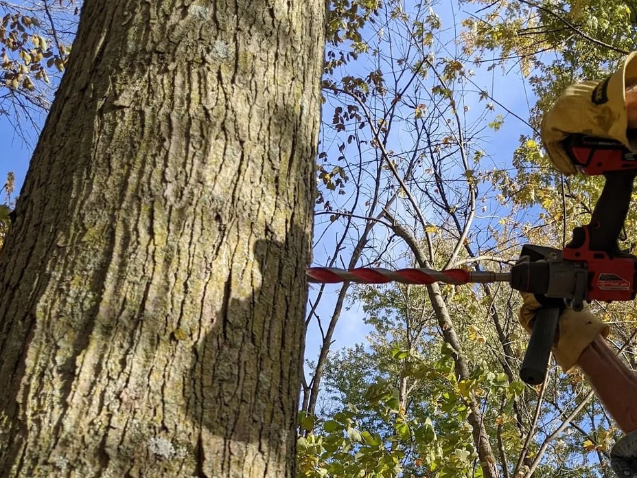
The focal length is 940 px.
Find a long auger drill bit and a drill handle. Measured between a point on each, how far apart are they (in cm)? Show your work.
Long auger drill bit: pixel (403, 275), depth ≈ 109.7 cm
Drill handle: pixel (541, 344), depth ≈ 115.1 cm
Offset across the image ≈ 18.8 cm
Depth offset = 115.1 - 109.7 = 5.4 cm
Distance = √(offset across the image² + depth offset²) = √(18.8² + 5.4²) = 19.6 cm
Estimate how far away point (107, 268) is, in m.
0.77
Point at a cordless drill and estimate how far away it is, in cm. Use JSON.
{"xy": [583, 251], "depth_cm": 119.8}
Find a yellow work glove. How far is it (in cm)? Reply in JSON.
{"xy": [598, 111], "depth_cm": 100.5}
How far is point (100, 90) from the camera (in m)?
0.86
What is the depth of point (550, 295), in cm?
116.5
